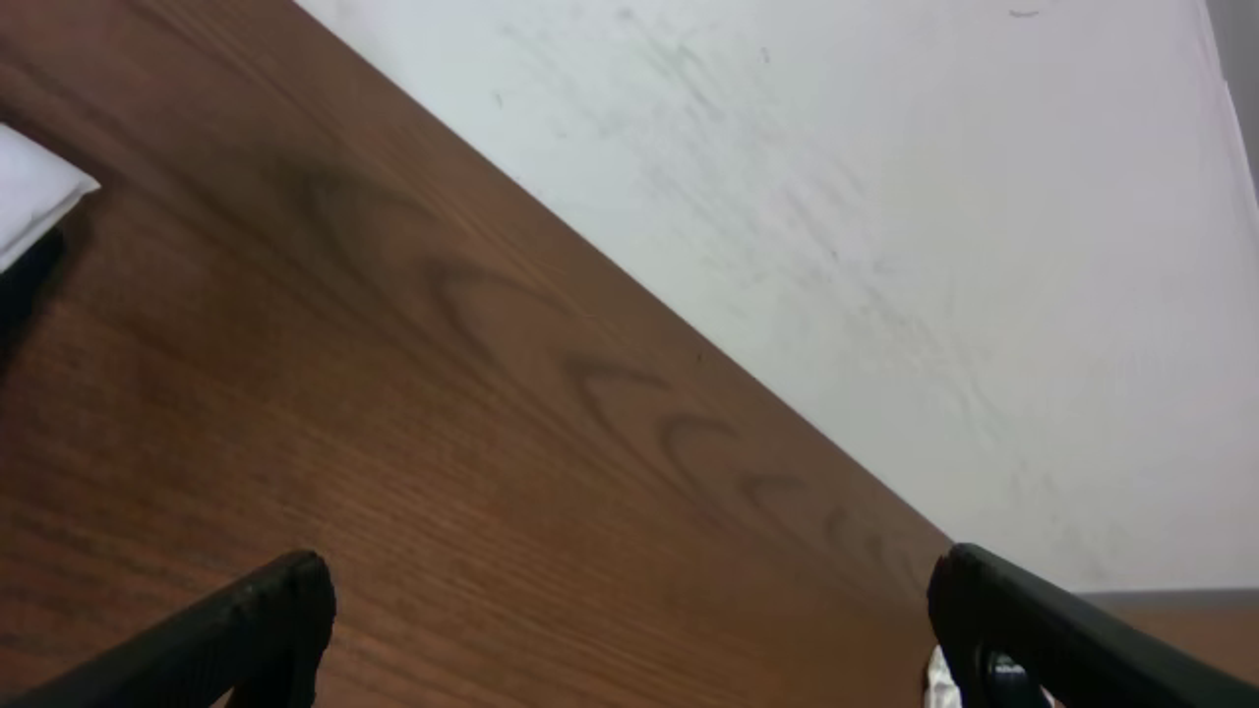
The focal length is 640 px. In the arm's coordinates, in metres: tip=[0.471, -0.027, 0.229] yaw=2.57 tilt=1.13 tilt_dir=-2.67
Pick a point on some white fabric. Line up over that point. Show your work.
White fabric: pixel (46, 185)
Going straight down, the gripper lands at: (174, 619)
Offset right in the picture ≈ -0.085 m
Offset up in the picture ≈ 0.124 m
Picture right, in the arm's axes = (cos(yaw), sin(yaw)) = (cos(2.57), sin(2.57)) = (-0.841, 0.541)
Picture up, in the arm's axes = (-sin(yaw), cos(yaw)) = (-0.541, -0.841)
Move = offset right × picture right + offset up × picture up = -0.085 × (-0.841, 0.541) + 0.124 × (-0.541, -0.841) = (0.004, -0.150) m
New position = tip + move = (0.471, -0.027) + (0.004, -0.150) = (0.475, -0.177) m
Distance to move = √(0.004² + (-0.150)²) = 0.150 m
Lined up to begin with (within 0.02 m)? 0.150 ≥ 0.02, so no
